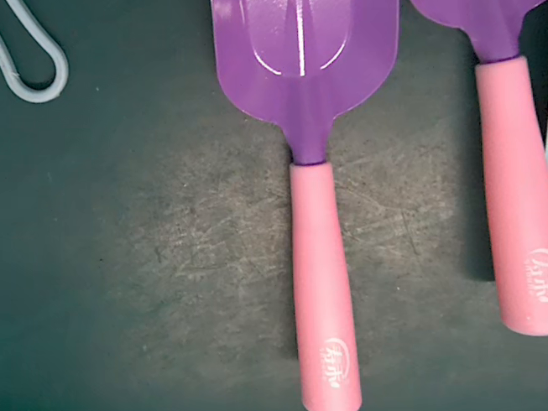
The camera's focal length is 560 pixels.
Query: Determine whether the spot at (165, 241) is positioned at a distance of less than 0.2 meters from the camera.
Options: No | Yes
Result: No
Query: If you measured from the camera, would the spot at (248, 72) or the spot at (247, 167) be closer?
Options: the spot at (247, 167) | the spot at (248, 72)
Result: the spot at (248, 72)
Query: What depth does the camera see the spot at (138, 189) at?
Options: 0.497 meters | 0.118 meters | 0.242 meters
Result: 0.242 meters
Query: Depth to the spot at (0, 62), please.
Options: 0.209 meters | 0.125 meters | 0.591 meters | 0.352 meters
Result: 0.209 meters
